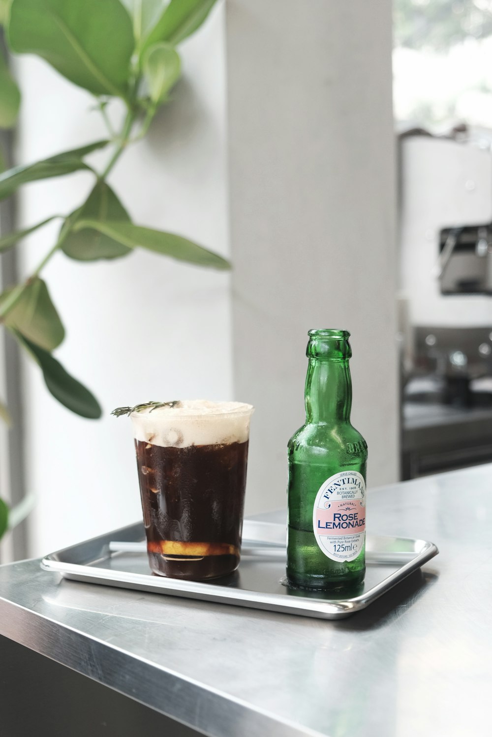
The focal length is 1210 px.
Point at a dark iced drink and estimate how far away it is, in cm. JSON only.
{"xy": [193, 486], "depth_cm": 72.3}
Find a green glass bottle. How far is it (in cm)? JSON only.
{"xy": [326, 475], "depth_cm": 70.0}
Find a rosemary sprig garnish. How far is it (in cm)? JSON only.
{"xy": [142, 407], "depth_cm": 74.1}
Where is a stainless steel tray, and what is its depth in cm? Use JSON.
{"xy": [248, 576], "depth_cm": 73.3}
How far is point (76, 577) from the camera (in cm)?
74.3
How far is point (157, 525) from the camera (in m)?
0.732
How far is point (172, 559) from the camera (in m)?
0.726
